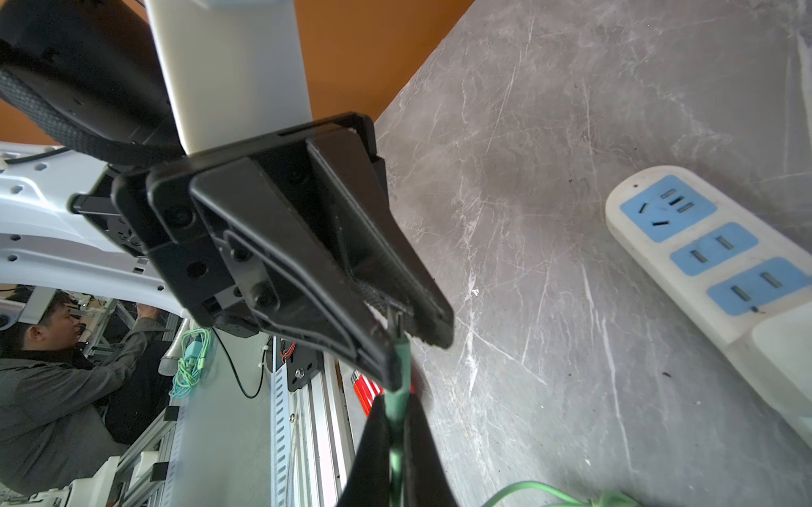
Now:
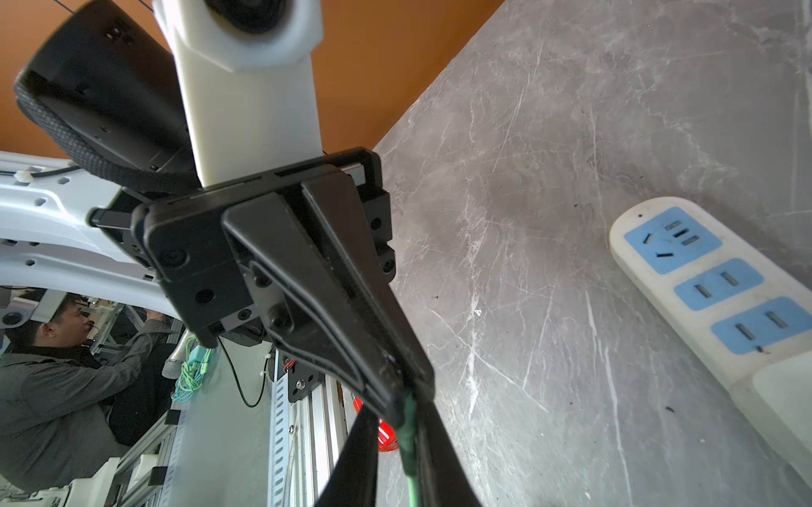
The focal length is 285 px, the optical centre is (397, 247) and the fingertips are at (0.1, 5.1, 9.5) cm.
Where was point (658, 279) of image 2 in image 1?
[654, 247]
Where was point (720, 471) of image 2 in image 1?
[716, 430]
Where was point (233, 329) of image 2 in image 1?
[229, 308]
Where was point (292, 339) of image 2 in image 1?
[279, 317]
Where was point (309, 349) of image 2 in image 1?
[297, 324]
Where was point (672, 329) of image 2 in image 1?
[668, 296]
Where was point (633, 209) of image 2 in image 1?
[629, 179]
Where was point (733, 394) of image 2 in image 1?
[729, 355]
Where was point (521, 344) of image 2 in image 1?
[519, 320]
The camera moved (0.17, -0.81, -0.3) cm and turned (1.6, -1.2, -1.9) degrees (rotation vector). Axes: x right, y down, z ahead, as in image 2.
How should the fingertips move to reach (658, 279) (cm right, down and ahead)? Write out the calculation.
Same point in image 1: (654, 247)
Lens distortion: small, but non-square pixels can throw off triangulation
Depth ≈ 17.5 cm
Right of the camera ≈ 16.1 cm
Down from the camera ≈ 1.8 cm
Offset = (right, down, depth) - fingertips = (16.1, 1.8, 17.5) - (0.1, 5.1, 9.5) = (16.0, -3.3, 8.0) cm
Between the fingers? no
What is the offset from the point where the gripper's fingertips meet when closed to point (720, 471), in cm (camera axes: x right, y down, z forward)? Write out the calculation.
Same point in image 1: (716, 430)
Lens distortion: small, but non-square pixels can throw off triangulation
Depth ≈ 15.0 cm
Right of the camera ≈ 17.0 cm
Down from the camera ≈ 11.0 cm
Offset = (right, down, depth) - fingertips = (17.0, 11.0, 15.0) - (0.1, 5.1, 9.5) = (16.9, 5.9, 5.5) cm
Between the fingers? no
